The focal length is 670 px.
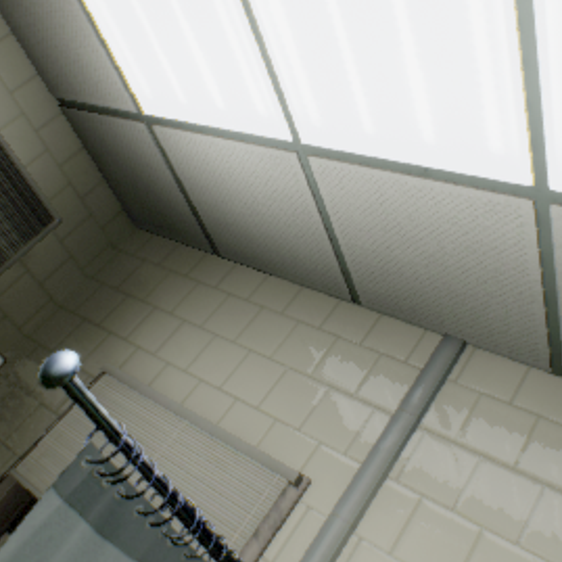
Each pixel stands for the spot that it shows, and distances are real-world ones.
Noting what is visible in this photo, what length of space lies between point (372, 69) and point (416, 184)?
18.8 inches

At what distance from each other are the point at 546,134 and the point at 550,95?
139 millimetres

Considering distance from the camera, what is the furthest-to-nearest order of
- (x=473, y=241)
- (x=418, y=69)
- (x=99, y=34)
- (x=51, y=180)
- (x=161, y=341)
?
(x=51, y=180) → (x=161, y=341) → (x=99, y=34) → (x=473, y=241) → (x=418, y=69)

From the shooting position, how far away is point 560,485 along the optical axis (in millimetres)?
2434

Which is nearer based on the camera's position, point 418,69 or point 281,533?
point 418,69

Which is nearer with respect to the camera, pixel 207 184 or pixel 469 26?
pixel 469 26

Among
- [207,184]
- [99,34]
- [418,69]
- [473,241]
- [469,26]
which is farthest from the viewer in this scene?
[207,184]

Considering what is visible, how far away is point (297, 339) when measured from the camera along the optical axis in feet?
10.9

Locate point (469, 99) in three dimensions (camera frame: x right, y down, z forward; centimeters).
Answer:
(57, -55, 194)

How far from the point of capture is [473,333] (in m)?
2.85

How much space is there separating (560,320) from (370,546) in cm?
109

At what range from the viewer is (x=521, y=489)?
8.12 feet

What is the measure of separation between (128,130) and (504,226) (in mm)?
2072

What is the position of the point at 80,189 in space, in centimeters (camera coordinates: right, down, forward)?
(-119, -57, 405)

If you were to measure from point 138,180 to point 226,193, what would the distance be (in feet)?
2.56

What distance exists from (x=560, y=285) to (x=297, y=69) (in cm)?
119

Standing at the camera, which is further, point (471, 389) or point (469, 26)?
point (471, 389)

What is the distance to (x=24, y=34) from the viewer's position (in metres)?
3.42

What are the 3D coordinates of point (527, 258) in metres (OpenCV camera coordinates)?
(0.87, -0.09, 2.29)

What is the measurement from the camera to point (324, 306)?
3420 millimetres

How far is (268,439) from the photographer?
299 centimetres

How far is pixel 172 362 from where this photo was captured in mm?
3507

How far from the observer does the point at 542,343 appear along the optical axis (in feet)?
8.54
